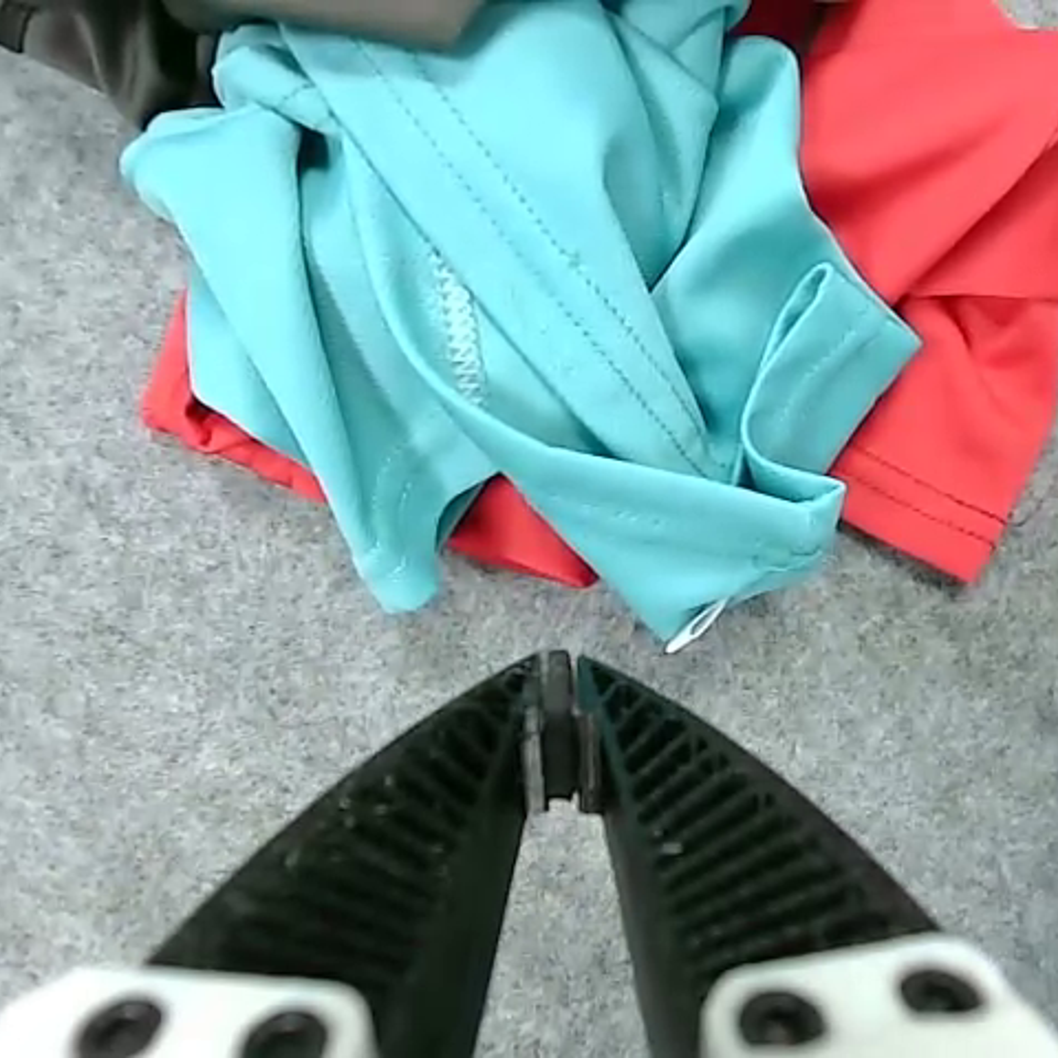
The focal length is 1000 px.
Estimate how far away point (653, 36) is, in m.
0.188
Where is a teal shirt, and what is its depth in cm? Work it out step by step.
Location: (532, 254)
Endpoints: (419, 54), (672, 633)
Apparent size = sqrt((672 - 419)^2 + (633 - 54)^2) = 632 px
True size ≈ 12.2 cm
Depth = focal length * true size / apparent size = 1000 * 12.2 / 632 = 19.3 cm
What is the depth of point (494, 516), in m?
0.232
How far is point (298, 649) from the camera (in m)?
0.251
